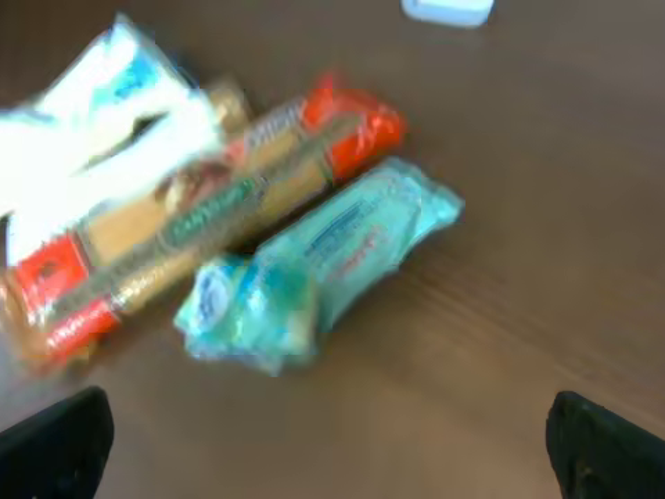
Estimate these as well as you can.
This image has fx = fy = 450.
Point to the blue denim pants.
I'd need a view that shows the blue denim pants, and this one doesn't.
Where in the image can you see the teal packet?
(319, 264)
